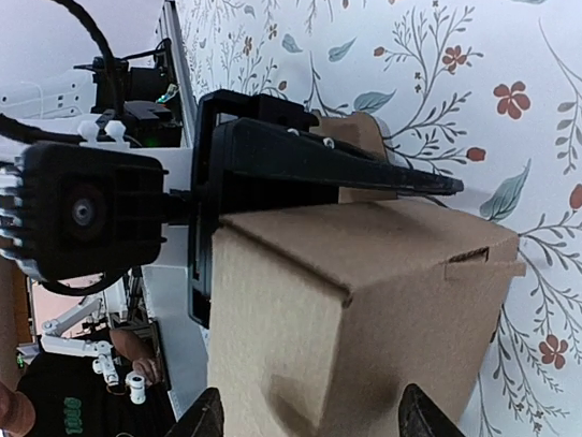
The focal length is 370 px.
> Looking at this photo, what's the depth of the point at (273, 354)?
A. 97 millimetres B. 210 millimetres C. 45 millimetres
A. 97 millimetres
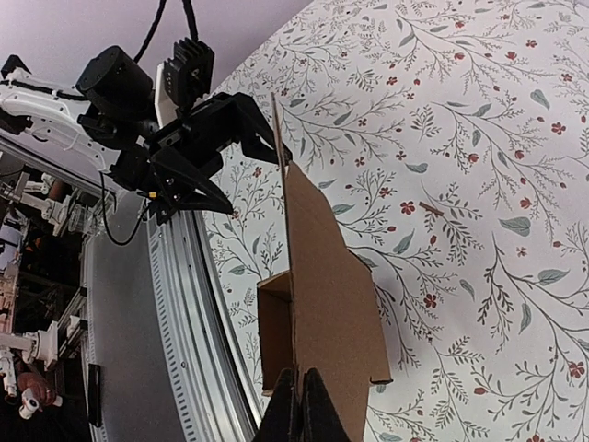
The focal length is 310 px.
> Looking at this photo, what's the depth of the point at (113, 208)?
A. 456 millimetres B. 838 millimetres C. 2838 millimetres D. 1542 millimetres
B. 838 millimetres
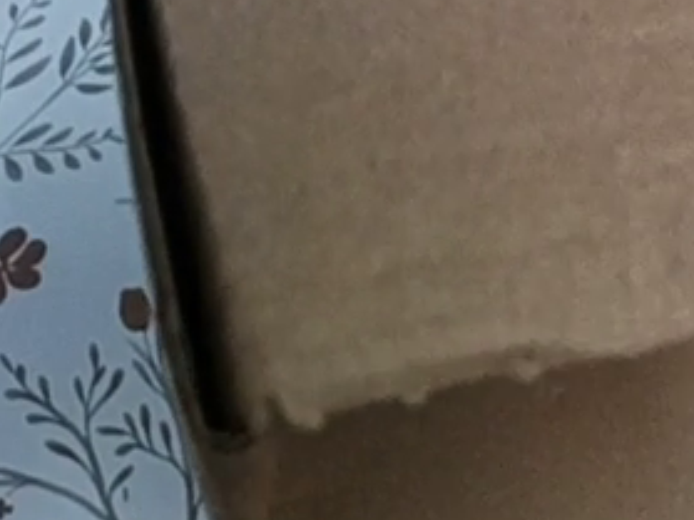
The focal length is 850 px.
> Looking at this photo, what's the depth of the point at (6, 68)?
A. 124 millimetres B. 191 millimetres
B. 191 millimetres
